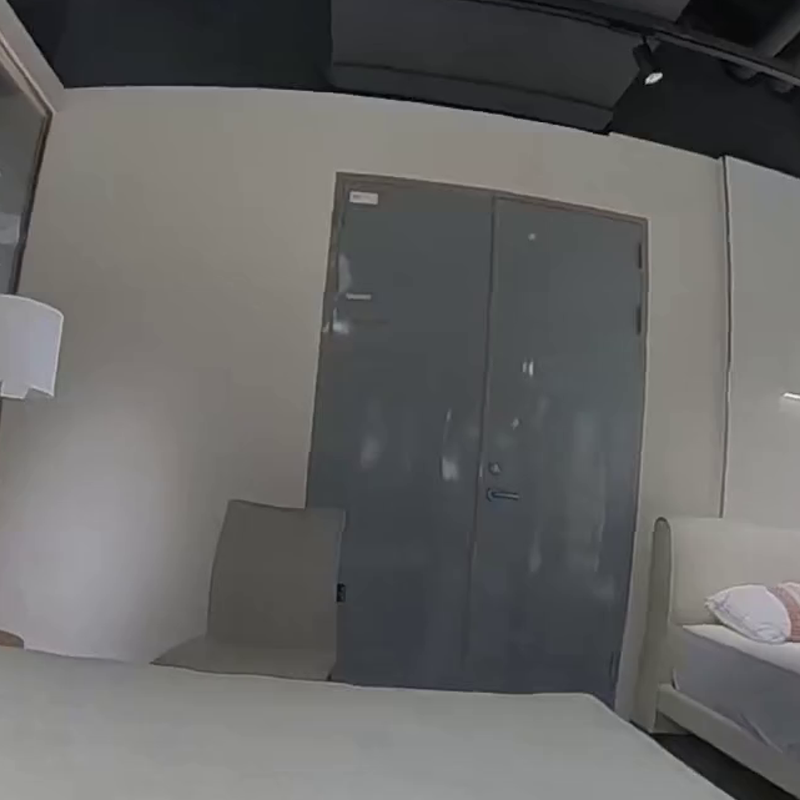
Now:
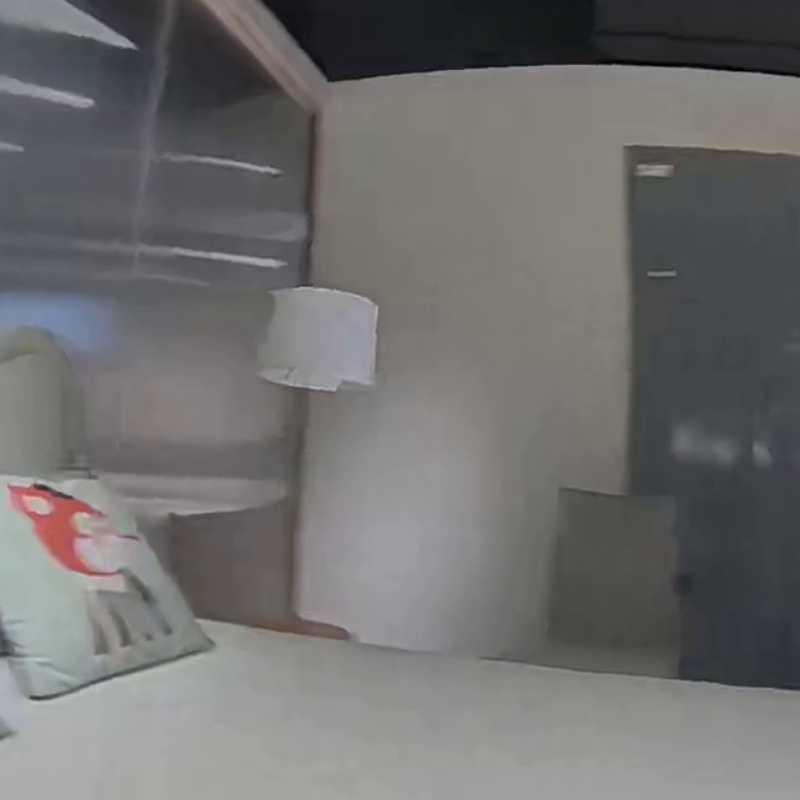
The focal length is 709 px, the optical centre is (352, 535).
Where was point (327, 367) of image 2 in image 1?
[15, 375]
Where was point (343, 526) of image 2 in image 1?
[34, 533]
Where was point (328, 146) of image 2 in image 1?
[53, 151]
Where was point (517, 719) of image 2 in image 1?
[126, 717]
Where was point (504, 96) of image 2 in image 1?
[231, 116]
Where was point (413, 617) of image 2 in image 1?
[90, 623]
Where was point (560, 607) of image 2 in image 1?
[216, 613]
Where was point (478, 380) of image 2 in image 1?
[171, 392]
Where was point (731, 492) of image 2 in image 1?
[411, 506]
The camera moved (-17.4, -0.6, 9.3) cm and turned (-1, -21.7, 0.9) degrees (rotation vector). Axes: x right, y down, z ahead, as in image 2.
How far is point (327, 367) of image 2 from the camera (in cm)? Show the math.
Match in image 1: (15, 375)
Lens distortion: too large to triangulate
Depth by eye ~ 228.8 cm
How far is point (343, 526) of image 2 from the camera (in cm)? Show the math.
Match in image 1: (34, 533)
Lens distortion: too large to triangulate
Depth by eye ~ 302.2 cm
